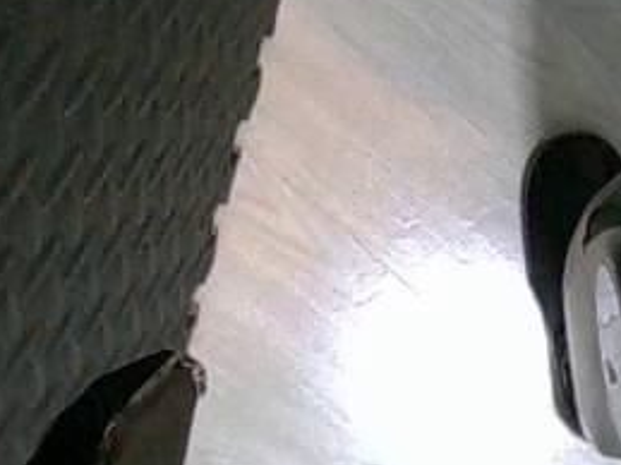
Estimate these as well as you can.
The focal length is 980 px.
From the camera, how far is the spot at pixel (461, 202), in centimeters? 59.9cm
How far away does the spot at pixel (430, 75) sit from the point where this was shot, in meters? 0.584m
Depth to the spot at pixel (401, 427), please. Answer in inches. 25.2in
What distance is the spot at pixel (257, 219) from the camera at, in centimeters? 62.0cm
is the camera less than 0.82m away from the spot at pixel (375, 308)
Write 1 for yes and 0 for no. 1
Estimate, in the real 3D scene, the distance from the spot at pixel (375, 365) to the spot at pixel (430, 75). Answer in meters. 0.190m
